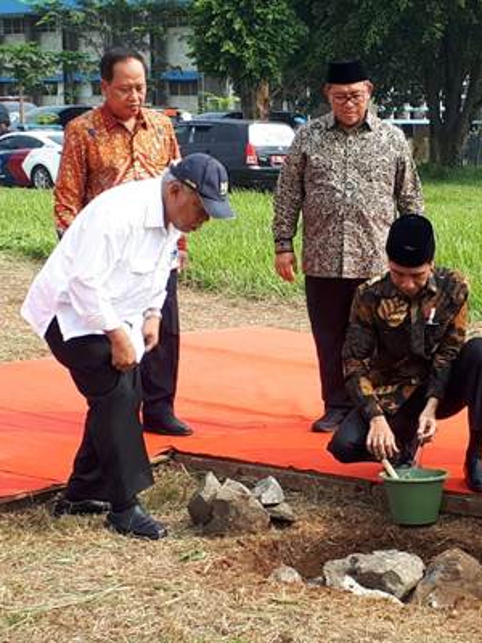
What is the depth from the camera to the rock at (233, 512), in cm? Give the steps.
Edge pixels: (205, 526), (269, 525)
Actual size across the view ≈ 21.8 cm
Apparent size = √((269 − 205)² + (526 − 525)²) = 64 px
Focal length ≈ 1320 px
Depth = focal length × actual size ÷ apparent size = 1320 × 21.8 ÷ 64 = 449.6 cm
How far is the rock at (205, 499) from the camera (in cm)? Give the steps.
Edge pixels: (212, 472), (194, 525)
Actual size across the view ≈ 19.1 cm
Apparent size = √((212 − 194)² + (525 − 472)²) = 56 px
Depth = focal length × actual size ÷ apparent size = 1320 × 19.1 ÷ 56 = 450.2 cm
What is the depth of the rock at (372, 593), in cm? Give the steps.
Edge pixels: (342, 578), (401, 604)
Actual size across the view ≈ 19.3 cm
Apparent size = √((401 − 342)² + (604 − 578)²) = 64 px
Depth = focal length × actual size ÷ apparent size = 1320 × 19.3 ÷ 64 = 398.1 cm
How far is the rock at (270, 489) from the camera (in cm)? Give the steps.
Edge pixels: (261, 478), (275, 505)
Actual size across the view ≈ 10.7 cm
Apparent size = √((275 − 261)² + (505 − 478)²) = 30 px
Depth = focal length × actual size ÷ apparent size = 1320 × 10.7 ÷ 30 = 470.8 cm
